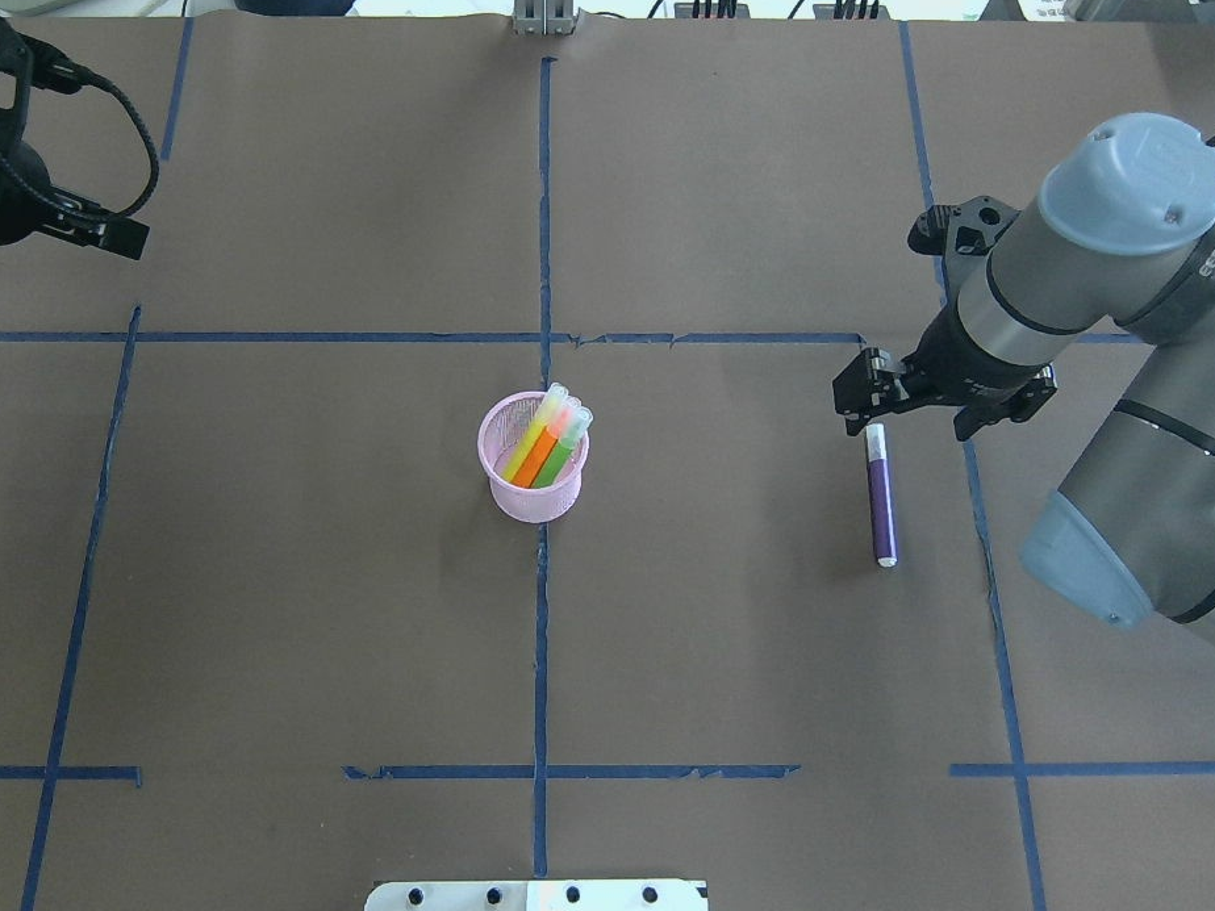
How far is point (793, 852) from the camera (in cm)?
73.5
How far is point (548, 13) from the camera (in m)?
0.999
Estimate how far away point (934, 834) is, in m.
0.739
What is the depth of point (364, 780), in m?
0.755
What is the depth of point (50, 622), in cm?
79.5
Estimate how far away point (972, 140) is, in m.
0.983
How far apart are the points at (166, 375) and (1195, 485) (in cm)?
82.1
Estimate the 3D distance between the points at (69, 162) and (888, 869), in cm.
103.7
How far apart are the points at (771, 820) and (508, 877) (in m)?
0.216
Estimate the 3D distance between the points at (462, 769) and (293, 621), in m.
0.193
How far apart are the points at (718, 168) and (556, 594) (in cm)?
48.6
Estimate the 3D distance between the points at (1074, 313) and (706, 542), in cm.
38.0
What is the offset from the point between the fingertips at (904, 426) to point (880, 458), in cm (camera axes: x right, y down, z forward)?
1.2, 2.7, 9.1
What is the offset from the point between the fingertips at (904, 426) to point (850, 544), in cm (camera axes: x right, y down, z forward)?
-2.3, 10.5, 7.0
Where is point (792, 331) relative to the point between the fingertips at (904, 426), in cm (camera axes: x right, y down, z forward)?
-5.6, -9.6, 14.4
